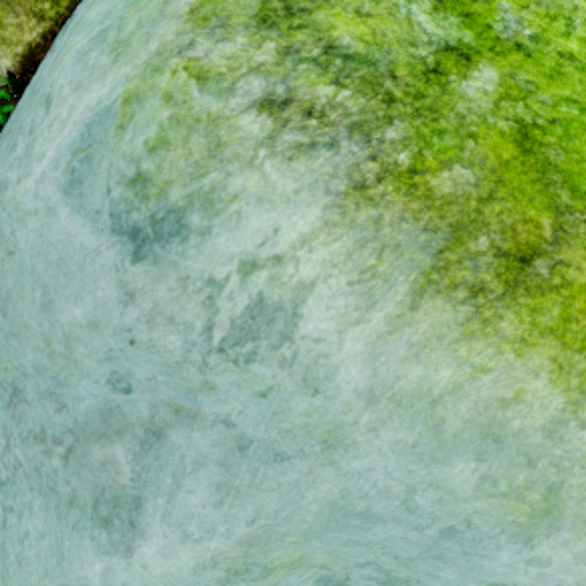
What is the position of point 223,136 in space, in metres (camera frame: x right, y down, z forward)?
(-0.19, -0.43, 1.74)

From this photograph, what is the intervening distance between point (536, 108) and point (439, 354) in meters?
0.79

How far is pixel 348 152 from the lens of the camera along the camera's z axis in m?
1.70

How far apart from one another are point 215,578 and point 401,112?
1576 millimetres

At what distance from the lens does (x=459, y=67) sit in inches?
71.4

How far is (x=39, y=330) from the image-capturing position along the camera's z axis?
216cm

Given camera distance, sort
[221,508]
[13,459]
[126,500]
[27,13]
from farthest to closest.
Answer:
[27,13], [13,459], [126,500], [221,508]

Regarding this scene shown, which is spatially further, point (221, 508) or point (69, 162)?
point (221, 508)

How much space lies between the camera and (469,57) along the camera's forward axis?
1.83m

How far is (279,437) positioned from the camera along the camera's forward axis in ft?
6.22

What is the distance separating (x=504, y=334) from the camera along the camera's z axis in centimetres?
170

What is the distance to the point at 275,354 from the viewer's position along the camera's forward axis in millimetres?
1776

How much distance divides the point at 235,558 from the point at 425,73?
159 cm

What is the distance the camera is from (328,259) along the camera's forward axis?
1.70 metres

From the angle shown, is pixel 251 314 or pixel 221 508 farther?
pixel 221 508

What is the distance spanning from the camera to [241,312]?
177cm

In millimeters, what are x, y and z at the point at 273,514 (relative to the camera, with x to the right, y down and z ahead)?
(-54, 661, 2009)

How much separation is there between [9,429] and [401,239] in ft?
6.01

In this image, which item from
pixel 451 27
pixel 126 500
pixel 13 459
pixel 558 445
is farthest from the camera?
pixel 13 459

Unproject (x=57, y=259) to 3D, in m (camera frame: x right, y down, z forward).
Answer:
(-0.72, -0.11, 2.00)

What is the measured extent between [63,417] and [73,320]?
0.49 metres

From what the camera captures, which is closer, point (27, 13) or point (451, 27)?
point (451, 27)

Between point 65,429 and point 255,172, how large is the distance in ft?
4.06
